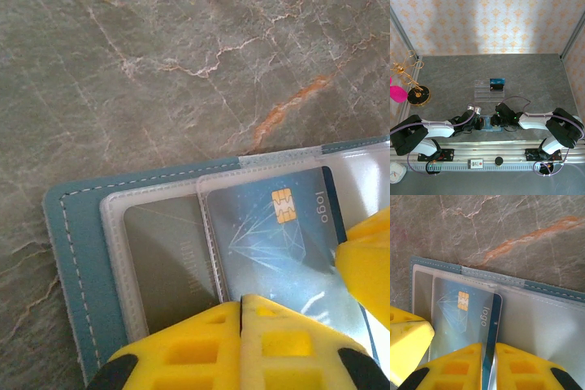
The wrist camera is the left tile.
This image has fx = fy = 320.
> Per the end effector's camera, does it need to go up or down to point at the teal card holder at (68, 244)?
up
> Do you need to move left to be aligned with the teal card holder at (68, 244)? Return a boolean.
true
